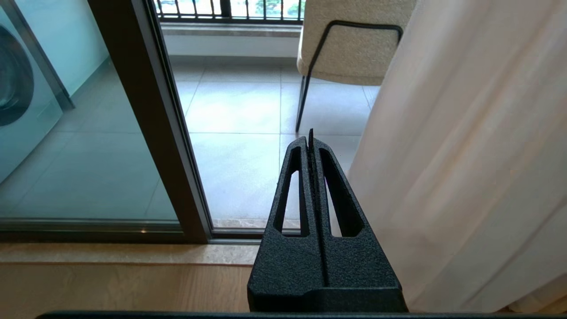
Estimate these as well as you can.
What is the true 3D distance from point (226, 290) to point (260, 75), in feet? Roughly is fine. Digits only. 5
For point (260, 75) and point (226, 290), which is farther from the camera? point (260, 75)
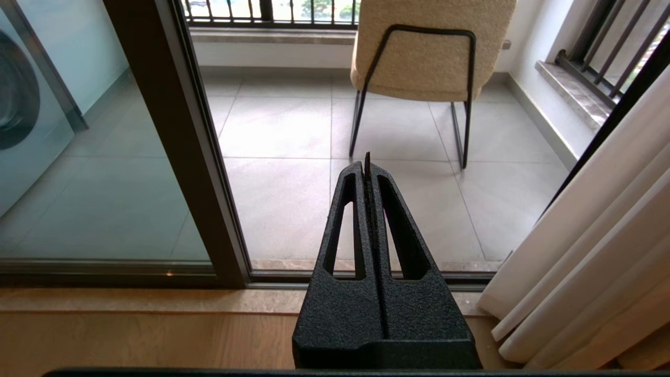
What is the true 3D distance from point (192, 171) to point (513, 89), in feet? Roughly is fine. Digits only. 7
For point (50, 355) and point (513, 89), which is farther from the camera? point (513, 89)
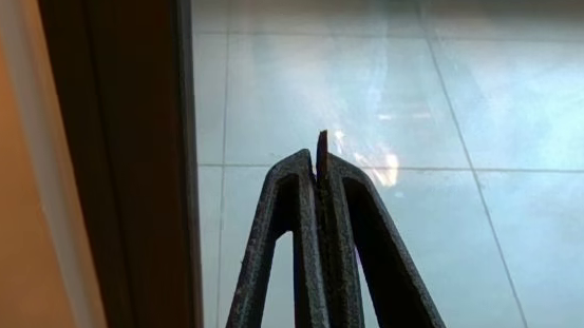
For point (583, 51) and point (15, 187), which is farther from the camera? point (583, 51)
